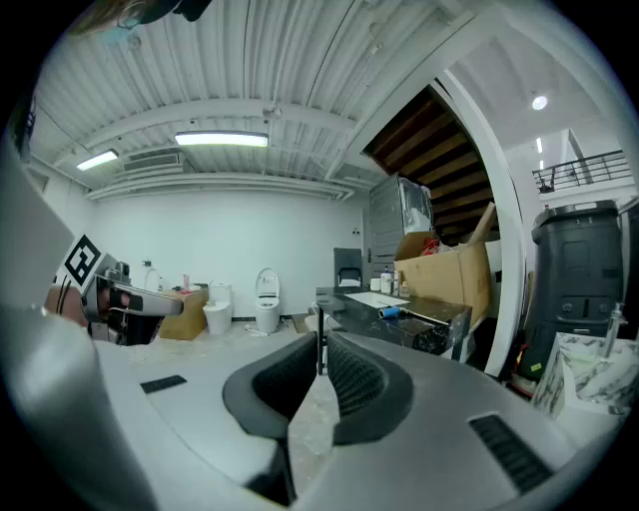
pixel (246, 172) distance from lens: 265.7 centimetres
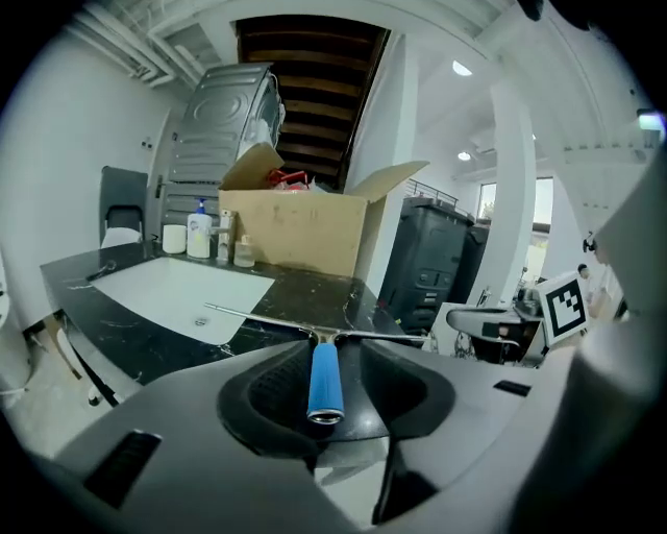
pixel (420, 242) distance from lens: 92.7 centimetres
